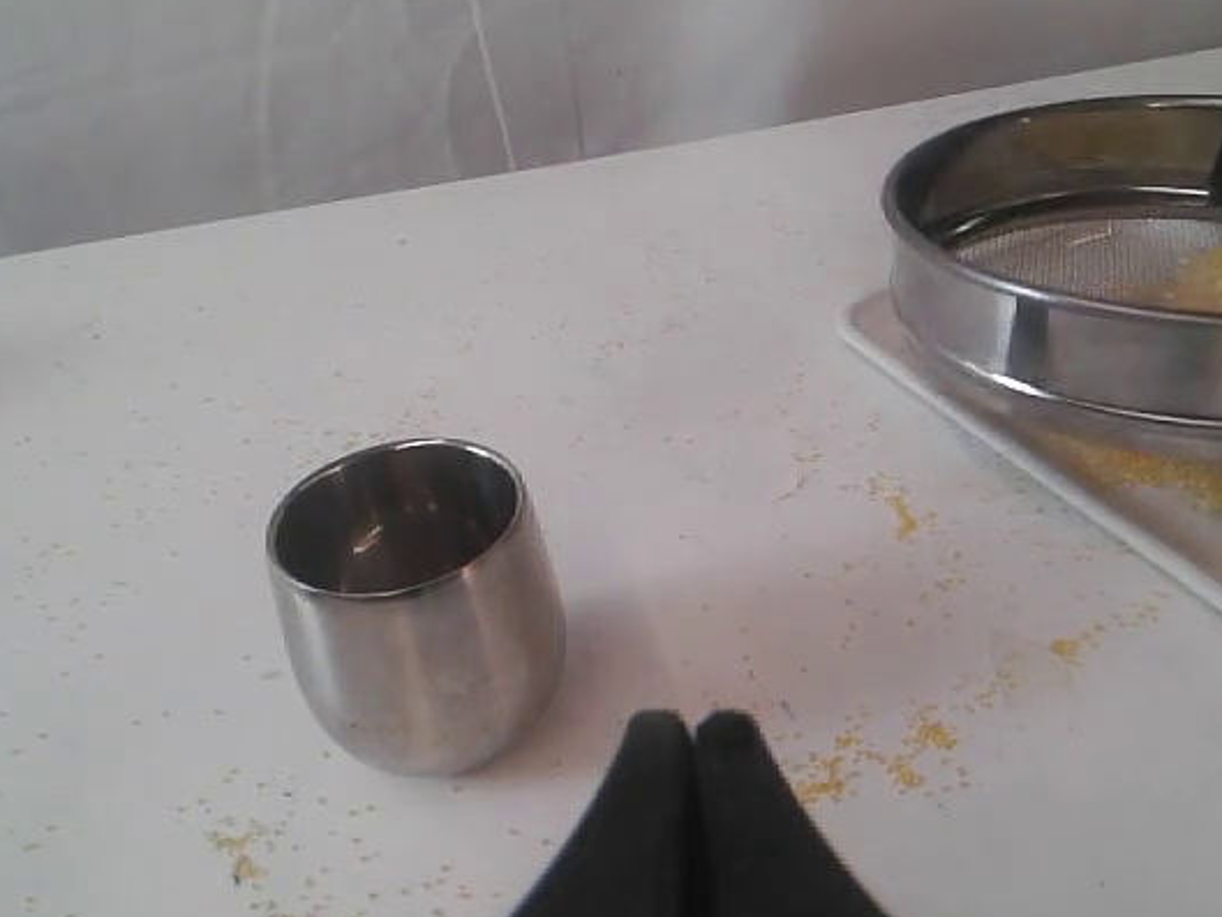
[request] To be at the sieve, must the small steel cup go farther from the camera or closer to it?
[reply] farther
[request] Direction check: does moving the small steel cup to the sieve mean going left or right in the image?
[reply] right
[request] Judging by the image, which way, down or up, should the sieve go to reach the small steel cup?
[reply] down
[request] If the fingers spread to 30 mm, is the small steel cup narrow enough for them? True or false?
[reply] false
